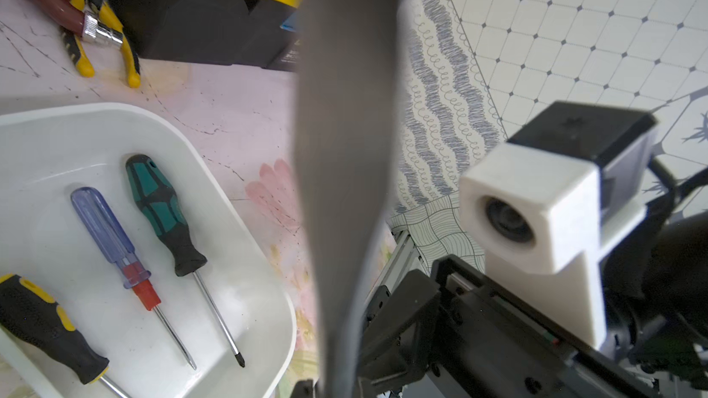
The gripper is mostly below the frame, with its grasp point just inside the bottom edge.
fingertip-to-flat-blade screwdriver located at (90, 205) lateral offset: left by 0.19 m
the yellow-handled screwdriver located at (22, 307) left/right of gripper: left
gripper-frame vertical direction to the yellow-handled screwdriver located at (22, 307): down
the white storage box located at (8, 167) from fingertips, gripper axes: left by 0.22 m, up by 0.04 m, forward by 0.13 m
